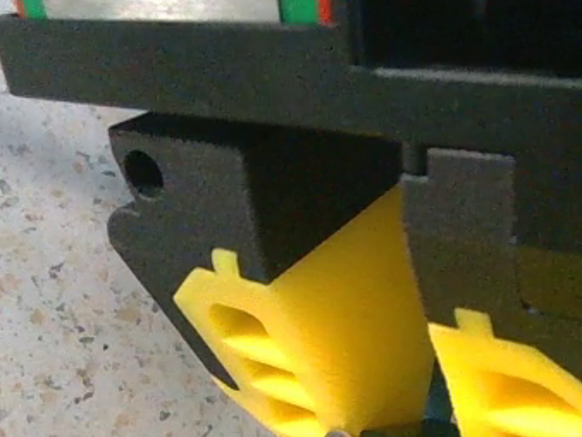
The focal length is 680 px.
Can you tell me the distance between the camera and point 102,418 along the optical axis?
0.148m

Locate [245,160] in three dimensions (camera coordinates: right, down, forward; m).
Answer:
(-0.004, -0.006, 0.068)

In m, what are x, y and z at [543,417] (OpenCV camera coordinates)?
(0.026, 0.021, 0.066)

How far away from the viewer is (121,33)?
0.064 meters

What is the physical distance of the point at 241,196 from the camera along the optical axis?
7.0cm

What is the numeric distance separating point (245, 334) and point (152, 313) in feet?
0.260

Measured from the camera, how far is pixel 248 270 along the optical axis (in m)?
0.076

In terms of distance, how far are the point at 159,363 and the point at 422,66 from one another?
0.124m

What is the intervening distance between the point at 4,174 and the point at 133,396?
5.8 centimetres

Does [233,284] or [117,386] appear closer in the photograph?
[233,284]

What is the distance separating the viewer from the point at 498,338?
0.196 ft

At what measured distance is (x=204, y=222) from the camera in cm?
7.7

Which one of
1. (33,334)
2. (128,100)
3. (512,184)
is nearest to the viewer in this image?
(512,184)

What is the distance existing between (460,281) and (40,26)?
0.162 ft

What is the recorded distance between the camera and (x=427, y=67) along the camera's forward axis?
2.02 inches

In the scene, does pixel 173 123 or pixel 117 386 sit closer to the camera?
pixel 173 123

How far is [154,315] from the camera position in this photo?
0.540 ft

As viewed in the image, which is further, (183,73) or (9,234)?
(9,234)

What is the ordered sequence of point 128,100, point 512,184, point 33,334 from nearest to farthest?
point 512,184 → point 128,100 → point 33,334

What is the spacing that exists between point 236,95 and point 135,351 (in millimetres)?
112

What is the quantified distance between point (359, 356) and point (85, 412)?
0.082 metres

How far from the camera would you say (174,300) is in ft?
0.298

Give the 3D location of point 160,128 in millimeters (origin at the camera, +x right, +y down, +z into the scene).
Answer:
(-14, -10, 76)
